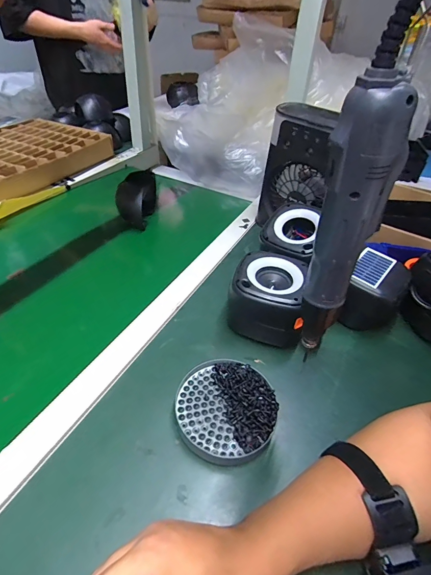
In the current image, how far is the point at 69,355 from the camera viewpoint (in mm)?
1096

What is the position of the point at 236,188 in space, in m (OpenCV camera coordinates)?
(0.058, -0.277, 0.918)

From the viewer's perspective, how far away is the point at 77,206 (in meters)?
1.183

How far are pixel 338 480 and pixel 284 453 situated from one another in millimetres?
70

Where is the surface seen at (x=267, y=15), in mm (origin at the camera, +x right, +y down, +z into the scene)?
(201, -1049, 1248)

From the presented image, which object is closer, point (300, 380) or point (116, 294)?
point (300, 380)

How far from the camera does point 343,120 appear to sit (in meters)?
0.176

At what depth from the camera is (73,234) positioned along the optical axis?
1223 millimetres

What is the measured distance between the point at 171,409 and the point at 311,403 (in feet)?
0.553

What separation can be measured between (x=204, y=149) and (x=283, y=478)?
2.695 feet

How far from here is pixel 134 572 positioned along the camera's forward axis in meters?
0.229

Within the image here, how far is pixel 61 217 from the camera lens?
3.886 ft

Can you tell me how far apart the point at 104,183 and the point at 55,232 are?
10.02 inches

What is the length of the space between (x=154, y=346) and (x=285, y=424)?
189mm

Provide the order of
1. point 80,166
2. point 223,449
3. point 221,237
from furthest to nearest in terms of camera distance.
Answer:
1. point 80,166
2. point 221,237
3. point 223,449

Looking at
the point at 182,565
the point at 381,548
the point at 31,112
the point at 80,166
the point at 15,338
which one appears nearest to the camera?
the point at 182,565

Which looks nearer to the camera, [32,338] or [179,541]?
[179,541]

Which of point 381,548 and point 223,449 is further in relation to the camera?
point 223,449

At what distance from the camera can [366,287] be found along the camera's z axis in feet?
1.486

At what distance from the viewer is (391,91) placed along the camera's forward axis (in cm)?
15.9

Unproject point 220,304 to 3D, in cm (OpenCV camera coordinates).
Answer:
(0.8, 2.5, 52.2)

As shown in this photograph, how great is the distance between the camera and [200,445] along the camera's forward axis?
0.351 m

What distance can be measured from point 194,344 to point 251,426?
0.139 metres
